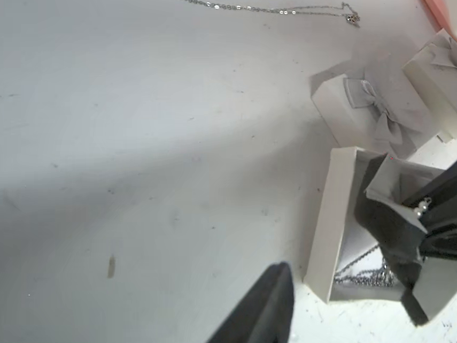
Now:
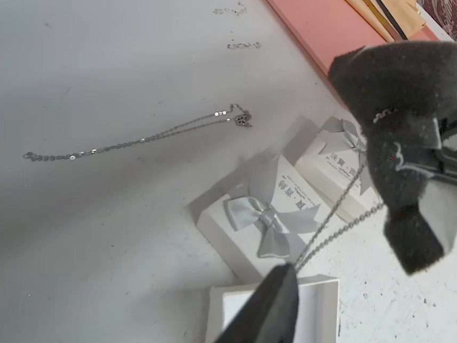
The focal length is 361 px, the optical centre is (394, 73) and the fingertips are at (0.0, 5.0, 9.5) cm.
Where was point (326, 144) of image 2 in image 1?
[434, 56]
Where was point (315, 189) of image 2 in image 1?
[420, 95]
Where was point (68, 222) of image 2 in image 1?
[208, 60]
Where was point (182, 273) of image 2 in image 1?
[299, 134]
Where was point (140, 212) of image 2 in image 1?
[266, 71]
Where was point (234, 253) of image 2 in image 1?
[349, 128]
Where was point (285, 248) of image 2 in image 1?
[396, 135]
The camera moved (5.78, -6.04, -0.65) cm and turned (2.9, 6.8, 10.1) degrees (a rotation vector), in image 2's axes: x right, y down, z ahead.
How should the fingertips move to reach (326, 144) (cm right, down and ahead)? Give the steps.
In image 1: (434, 56)
Lens distortion: small, but non-square pixels can throw off triangulation
Estimated depth ≈ 32.6 cm
Right of the camera ≈ -6.1 cm
Down from the camera ≈ 6.0 cm
Offset = (right, down, depth) − fingertips = (-6.1, 6.0, 32.6) − (0.0, 5.0, 9.5) = (-6.1, 1.0, 23.1) cm
If I closed now, would that point be between the fingertips? no
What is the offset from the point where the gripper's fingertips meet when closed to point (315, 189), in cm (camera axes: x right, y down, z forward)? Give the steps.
In image 1: (420, 95)
Lens distortion: small, but non-square pixels can throw off triangulation
Estimated depth ≈ 31.6 cm
Right of the camera ≈ -7.0 cm
Down from the camera ≈ 9.5 cm
Offset = (right, down, depth) − fingertips = (-7.0, 9.5, 31.6) − (0.0, 5.0, 9.5) = (-7.0, 4.5, 22.1) cm
If I closed now, would that point be between the fingertips? no
